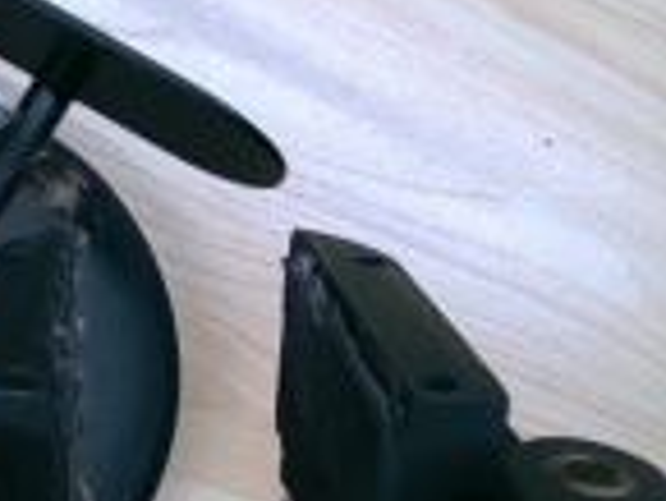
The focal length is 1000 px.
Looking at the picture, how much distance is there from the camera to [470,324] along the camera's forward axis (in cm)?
31.8

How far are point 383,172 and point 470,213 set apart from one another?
0.030 m

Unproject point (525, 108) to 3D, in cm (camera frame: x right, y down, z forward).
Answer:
(5.7, -4.4, 33.0)

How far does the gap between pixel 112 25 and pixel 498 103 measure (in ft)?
0.397

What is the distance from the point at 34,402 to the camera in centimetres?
7.3

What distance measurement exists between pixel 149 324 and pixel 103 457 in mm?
41

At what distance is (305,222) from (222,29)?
0.210 feet

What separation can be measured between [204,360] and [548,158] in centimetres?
12.4

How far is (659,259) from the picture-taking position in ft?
1.105

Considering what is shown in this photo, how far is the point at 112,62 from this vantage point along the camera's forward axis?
0.334ft

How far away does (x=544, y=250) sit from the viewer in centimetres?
32.7

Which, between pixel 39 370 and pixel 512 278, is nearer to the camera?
pixel 39 370

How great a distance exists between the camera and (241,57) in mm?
307

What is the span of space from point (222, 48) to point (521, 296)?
0.118 m

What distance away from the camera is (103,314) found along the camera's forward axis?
28.6 centimetres

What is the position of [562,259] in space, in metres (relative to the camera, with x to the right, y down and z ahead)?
(0.067, 0.003, 0.328)

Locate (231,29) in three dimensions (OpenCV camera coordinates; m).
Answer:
(-0.031, -0.067, 0.308)

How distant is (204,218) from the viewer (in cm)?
30.0

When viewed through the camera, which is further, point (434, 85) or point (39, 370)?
point (434, 85)

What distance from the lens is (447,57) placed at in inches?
12.80
